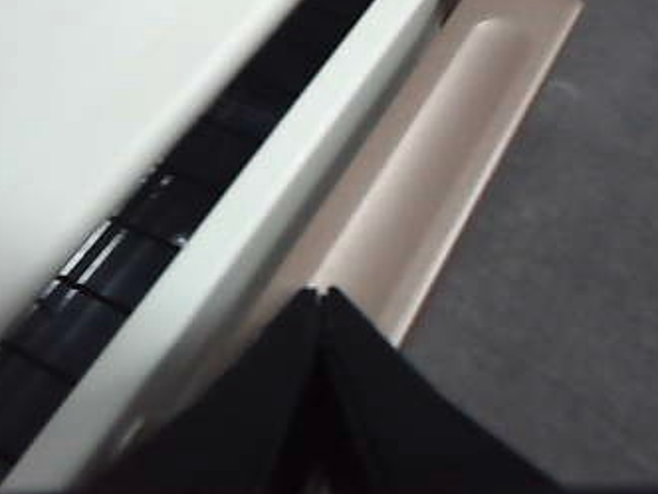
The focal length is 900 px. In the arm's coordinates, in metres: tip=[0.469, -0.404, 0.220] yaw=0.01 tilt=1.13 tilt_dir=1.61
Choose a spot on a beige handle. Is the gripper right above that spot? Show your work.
Beige handle: pixel (379, 237)
Spot straight below the gripper: (325, 354)
Error right in the picture: about 0.008 m
Error up in the picture: about 0.025 m
Picture right, in the arm's axes = (cos(yaw), sin(yaw)) = (cos(0.01), sin(0.01)) = (1.000, 0.010)
Picture up, in the arm's axes = (-sin(yaw), cos(yaw)) = (-0.010, 1.000)
Move = error right * picture right + error up * picture up = 0.008 * (1.000, 0.010) + 0.025 * (-0.010, 1.000) = (0.008, 0.025) m
New position = tip + move = (0.469, -0.404) + (0.008, 0.025) = (0.477, -0.379) m
Distance to move = sqrt(0.008^2 + 0.025^2) = 0.026 m
Lined up (within 0.02 m)? 0.026 >= 0.02, so no
